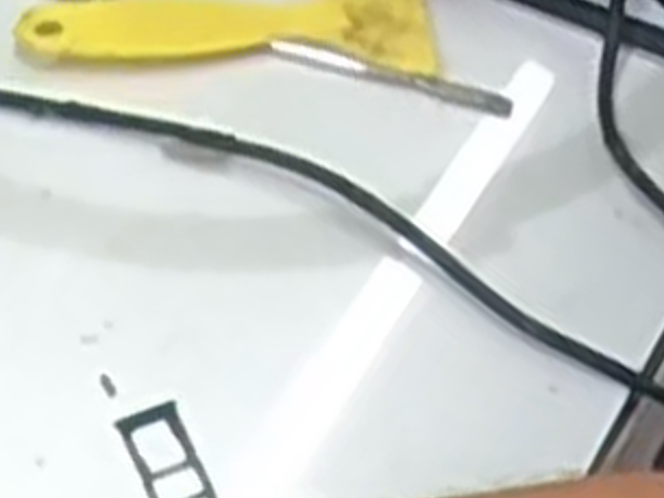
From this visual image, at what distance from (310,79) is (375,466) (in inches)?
5.32

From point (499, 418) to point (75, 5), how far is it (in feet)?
0.63

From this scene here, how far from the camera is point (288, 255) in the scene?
1.562 feet

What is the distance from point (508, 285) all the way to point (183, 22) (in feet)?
0.44

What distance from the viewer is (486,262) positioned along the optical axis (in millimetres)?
490

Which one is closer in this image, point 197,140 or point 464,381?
point 464,381

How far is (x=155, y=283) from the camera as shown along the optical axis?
0.47 metres

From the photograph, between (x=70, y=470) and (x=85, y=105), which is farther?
(x=85, y=105)

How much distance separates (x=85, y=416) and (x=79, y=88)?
0.11m

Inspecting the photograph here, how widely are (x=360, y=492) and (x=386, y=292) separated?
0.06 m

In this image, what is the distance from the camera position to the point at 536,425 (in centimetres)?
44.6

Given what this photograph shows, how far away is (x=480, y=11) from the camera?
0.55 m

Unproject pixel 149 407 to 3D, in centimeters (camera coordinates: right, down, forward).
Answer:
(-4.7, 4.0, 44.4)

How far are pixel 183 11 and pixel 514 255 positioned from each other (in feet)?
0.43

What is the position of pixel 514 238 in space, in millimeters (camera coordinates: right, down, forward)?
(53, -3, 492)

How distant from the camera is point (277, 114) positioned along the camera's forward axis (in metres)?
0.51

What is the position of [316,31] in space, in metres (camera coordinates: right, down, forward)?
(-0.005, -0.068, 0.531)

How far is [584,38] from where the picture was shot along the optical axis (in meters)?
0.54

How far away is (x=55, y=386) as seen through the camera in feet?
1.47

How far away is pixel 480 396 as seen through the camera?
45.0cm

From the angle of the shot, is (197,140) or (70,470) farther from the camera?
(197,140)
